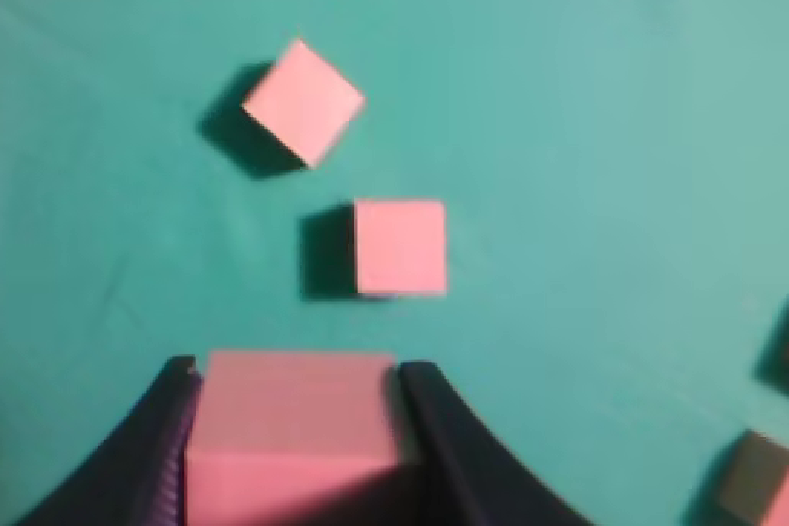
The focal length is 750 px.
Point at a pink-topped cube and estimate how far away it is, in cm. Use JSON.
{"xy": [305, 103], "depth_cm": 25.6}
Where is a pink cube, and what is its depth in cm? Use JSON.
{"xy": [400, 235], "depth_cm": 26.0}
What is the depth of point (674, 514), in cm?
28.7
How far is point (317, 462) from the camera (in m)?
0.09
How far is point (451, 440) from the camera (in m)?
0.09
